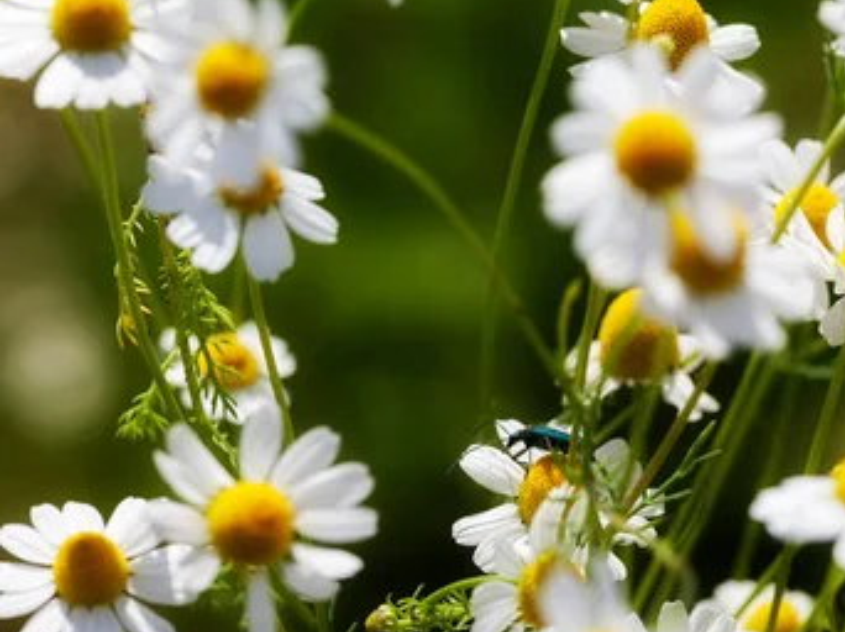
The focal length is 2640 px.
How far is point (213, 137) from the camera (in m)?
0.23
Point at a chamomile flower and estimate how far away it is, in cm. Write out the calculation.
Location: (653, 161)
Endpoints: (581, 255), (717, 62)
Size in the image = √((717 − 581)² + (255 − 62)²) = 236 px
True size ≈ 2.0 cm
Distance = focal length × true size ÷ size in the image = 2640 × 2.0 ÷ 236 = 22.4 cm
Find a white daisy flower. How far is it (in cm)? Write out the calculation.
Location: (265, 514)
Endpoints: (161, 475), (374, 534)
Size in the image = √((374 − 161)² + (534 − 475)²) = 221 px
True size ≈ 2.0 cm
Distance = focal length × true size ÷ size in the image = 2640 × 2.0 ÷ 221 = 23.9 cm
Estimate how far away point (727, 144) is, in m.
0.22
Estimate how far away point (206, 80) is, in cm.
23.0
